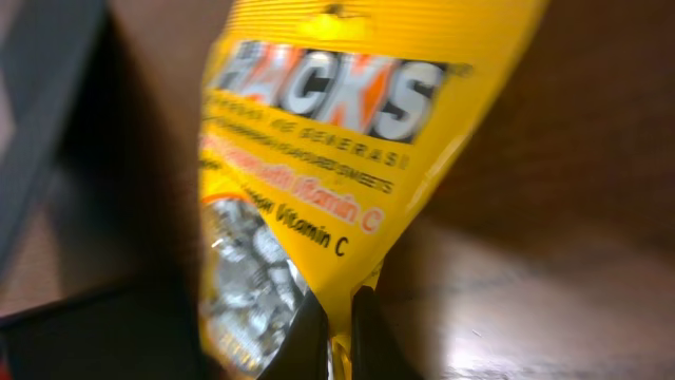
Find the distance between the surface at (x=123, y=25) and the camera. -> Approximately 0.196 m.
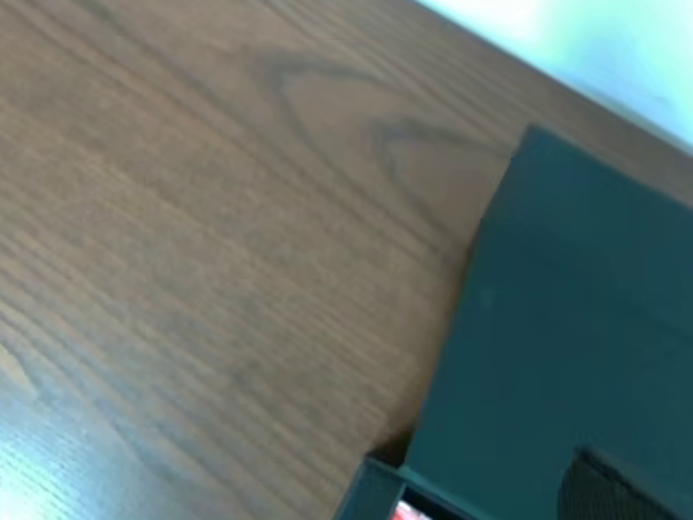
Find the distance between the surface at (x=194, y=236) and the camera. -> Approximately 0.380 m.
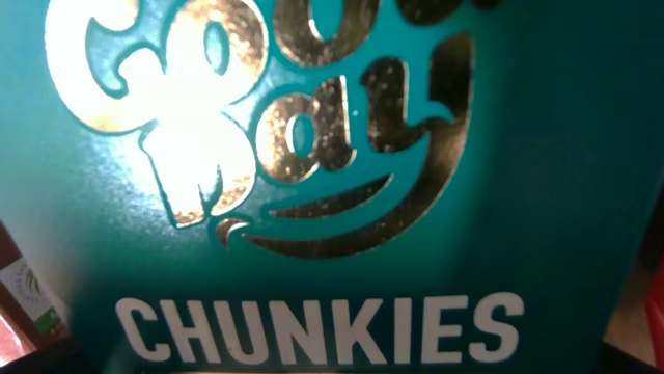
Find the distance between the surface at (x=30, y=346) and the camera. -> Approximately 0.083 m.
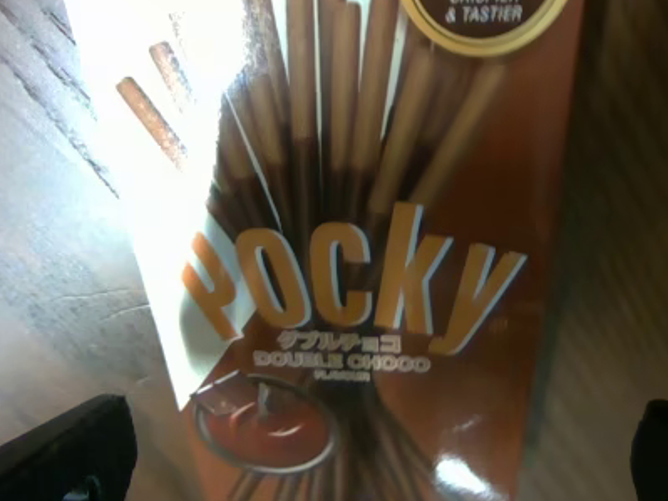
Find the distance between the surface at (x=585, y=289) and the camera. -> Approximately 0.125 m.
